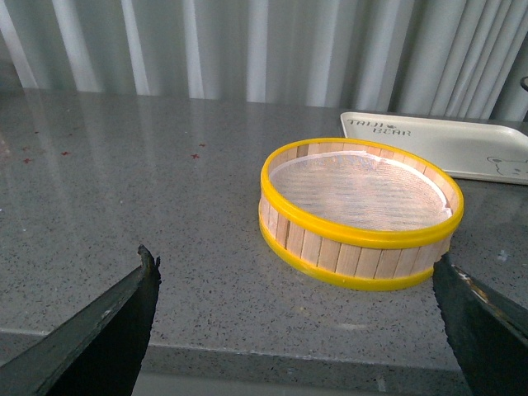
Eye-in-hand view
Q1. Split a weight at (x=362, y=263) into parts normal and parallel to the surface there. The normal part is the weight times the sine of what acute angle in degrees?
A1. 0°

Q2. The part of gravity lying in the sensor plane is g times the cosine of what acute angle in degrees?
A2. 32°

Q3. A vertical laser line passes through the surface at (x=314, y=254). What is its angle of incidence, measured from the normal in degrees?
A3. 89°

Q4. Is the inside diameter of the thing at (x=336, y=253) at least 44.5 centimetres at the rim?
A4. nope

